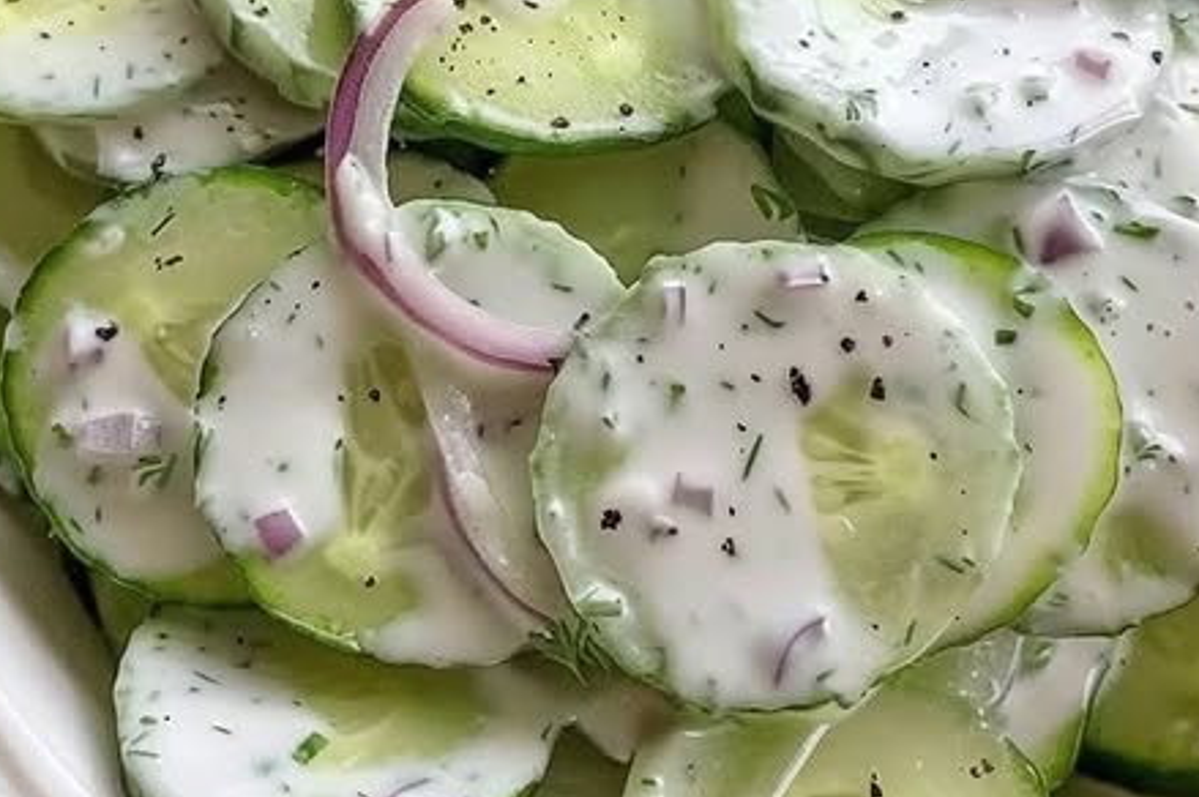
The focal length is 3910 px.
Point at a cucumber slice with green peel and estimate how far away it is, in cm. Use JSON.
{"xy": [774, 476], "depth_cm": 36.0}
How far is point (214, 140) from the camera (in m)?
0.392
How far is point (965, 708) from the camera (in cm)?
36.9
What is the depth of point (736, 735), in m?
0.364
